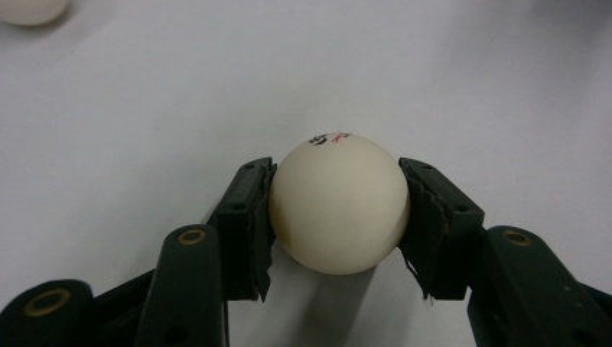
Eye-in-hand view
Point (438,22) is 0 cm above the table.
